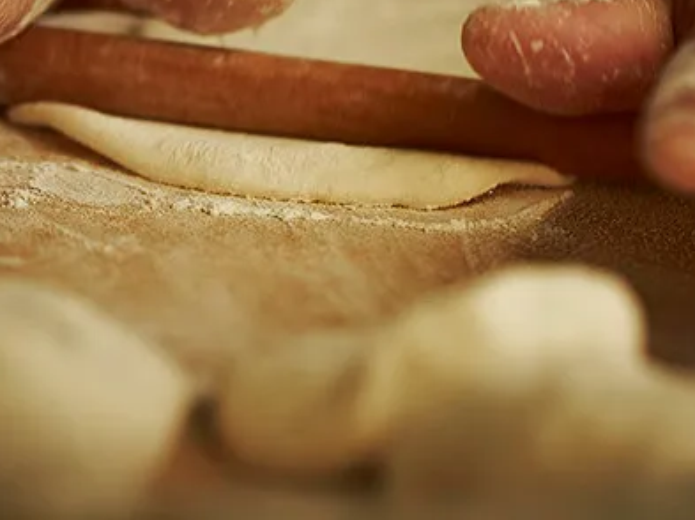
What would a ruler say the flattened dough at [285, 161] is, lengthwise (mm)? Around 110 millimeters
